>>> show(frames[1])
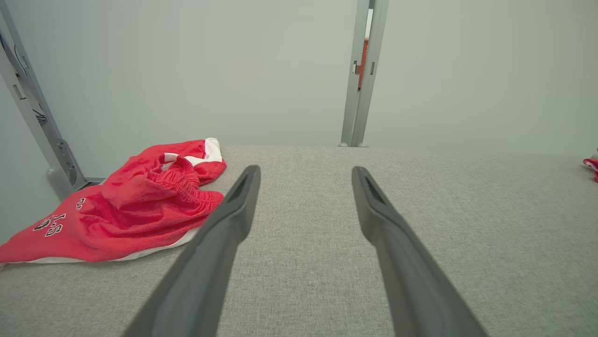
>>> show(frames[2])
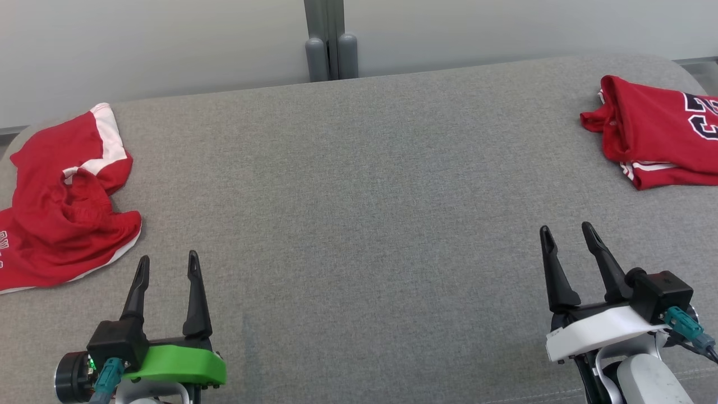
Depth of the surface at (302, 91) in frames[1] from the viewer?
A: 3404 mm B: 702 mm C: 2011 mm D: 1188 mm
B
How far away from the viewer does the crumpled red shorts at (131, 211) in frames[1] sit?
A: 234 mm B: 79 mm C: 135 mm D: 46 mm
A
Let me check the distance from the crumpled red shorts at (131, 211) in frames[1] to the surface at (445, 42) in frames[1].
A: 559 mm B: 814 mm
B
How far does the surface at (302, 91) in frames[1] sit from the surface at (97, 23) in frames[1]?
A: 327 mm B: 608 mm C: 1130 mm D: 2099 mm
B
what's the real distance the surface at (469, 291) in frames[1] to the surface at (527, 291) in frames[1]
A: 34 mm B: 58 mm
B
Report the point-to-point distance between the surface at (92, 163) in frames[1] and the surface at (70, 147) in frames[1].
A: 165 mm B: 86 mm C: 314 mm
B
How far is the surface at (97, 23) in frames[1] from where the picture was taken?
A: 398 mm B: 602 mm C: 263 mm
B
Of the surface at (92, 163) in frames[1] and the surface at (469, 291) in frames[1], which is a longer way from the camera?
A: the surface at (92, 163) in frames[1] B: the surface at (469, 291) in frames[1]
A
